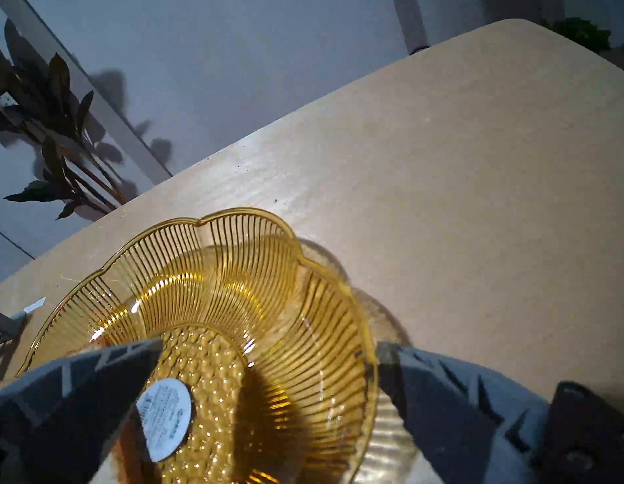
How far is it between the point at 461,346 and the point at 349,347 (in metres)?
0.041

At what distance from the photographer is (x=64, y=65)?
1009 mm

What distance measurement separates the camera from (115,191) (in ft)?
4.667

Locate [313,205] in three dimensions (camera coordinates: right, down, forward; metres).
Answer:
(0.002, -0.022, 0.198)

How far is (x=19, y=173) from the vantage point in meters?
1.466

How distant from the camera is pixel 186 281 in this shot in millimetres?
184

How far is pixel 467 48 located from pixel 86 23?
158.8cm

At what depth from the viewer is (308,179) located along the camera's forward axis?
218 millimetres

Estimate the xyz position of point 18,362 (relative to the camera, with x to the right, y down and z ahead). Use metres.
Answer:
(-0.252, 0.104, 0.220)

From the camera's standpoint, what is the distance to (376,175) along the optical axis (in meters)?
0.193

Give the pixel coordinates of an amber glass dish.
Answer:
(216, 238)

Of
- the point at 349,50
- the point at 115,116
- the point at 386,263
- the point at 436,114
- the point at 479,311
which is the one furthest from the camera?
the point at 115,116

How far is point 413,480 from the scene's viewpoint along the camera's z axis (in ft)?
0.312

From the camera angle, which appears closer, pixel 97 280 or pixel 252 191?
pixel 97 280

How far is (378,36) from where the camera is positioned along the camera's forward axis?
1239 millimetres

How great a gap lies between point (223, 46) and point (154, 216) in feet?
4.429

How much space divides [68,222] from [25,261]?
0.536 metres

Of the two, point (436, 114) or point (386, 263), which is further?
point (436, 114)
